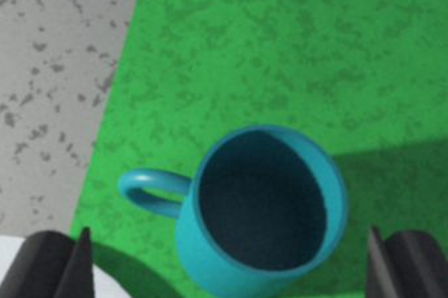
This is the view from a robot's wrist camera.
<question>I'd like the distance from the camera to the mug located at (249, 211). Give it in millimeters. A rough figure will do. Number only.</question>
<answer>437</answer>
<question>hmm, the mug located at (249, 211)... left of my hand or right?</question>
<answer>right</answer>
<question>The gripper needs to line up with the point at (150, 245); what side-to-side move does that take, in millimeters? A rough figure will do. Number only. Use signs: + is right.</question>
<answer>-46</answer>
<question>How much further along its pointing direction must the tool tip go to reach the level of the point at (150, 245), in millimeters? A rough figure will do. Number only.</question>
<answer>243</answer>
